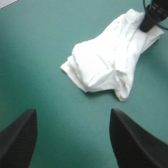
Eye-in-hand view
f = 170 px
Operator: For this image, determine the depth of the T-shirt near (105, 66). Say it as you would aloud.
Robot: forty-six centimetres
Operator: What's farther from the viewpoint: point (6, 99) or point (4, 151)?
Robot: point (6, 99)
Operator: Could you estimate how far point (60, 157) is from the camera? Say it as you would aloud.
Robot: forty centimetres
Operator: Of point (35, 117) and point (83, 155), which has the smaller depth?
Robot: point (35, 117)
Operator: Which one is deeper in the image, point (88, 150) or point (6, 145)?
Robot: point (88, 150)
